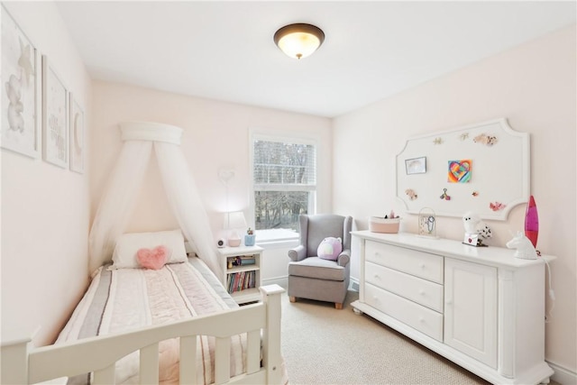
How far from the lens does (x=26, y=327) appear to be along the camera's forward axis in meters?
1.22

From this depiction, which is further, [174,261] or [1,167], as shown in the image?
[174,261]

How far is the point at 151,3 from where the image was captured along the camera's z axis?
1677 millimetres

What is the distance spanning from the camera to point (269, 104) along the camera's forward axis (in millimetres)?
3604

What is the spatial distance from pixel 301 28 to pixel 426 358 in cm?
276

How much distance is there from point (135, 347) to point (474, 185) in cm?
275

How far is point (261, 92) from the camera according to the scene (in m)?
3.17

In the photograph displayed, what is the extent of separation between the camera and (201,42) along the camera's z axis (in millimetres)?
2113

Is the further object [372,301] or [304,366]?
[372,301]

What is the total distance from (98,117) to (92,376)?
2.70m

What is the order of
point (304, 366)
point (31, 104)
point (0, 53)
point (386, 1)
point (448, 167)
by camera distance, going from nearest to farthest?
1. point (0, 53)
2. point (31, 104)
3. point (386, 1)
4. point (304, 366)
5. point (448, 167)

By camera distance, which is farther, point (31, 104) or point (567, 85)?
point (567, 85)

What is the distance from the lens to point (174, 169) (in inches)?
116

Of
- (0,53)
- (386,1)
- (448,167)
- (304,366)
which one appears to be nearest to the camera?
(0,53)

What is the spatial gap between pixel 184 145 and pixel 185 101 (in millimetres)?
546

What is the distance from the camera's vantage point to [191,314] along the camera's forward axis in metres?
1.62

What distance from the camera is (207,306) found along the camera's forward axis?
1.74m

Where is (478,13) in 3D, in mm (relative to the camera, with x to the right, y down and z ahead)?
(1247, -1179, 1751)

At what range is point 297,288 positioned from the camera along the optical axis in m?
3.24

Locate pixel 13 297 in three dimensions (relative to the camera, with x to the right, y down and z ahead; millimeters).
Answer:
(-1149, 440, 1111)

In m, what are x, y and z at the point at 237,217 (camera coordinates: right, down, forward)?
(-0.63, 0.31, 3.29)

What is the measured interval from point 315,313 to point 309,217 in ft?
4.23

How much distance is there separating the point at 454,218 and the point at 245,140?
263 centimetres
